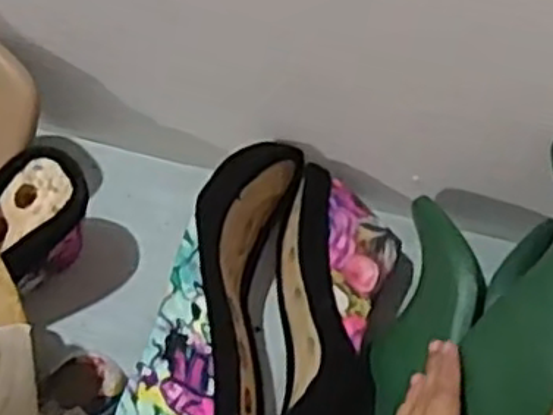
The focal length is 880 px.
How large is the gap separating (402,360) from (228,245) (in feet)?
0.431

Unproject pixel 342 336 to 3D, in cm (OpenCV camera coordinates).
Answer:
(4.0, 7.9, 53.4)

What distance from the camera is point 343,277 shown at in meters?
0.567

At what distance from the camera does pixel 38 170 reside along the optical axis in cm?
56.4

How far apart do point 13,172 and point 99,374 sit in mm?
141

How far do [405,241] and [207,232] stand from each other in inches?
5.90

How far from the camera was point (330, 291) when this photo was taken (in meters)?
0.555

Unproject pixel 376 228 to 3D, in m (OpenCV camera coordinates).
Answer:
(0.067, 0.014, 0.596)

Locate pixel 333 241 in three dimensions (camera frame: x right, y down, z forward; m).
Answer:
(0.037, 0.022, 0.575)

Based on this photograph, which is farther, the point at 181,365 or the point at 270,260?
the point at 270,260

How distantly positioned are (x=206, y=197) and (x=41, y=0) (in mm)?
161

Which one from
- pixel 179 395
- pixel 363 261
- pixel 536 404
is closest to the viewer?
pixel 536 404

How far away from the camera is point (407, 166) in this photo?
23.68 inches

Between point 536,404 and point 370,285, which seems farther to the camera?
point 370,285

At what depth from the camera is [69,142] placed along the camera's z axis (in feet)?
2.183

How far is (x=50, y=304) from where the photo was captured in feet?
1.970

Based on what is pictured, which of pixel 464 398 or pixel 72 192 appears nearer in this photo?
pixel 464 398

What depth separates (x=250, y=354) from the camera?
1.816 feet

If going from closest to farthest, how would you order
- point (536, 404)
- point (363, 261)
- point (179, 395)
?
point (536, 404) → point (179, 395) → point (363, 261)

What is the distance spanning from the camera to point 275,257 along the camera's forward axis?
0.620m

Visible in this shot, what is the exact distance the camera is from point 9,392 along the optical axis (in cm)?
45.8

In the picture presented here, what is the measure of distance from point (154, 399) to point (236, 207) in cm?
13.2

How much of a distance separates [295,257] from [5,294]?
0.653 feet
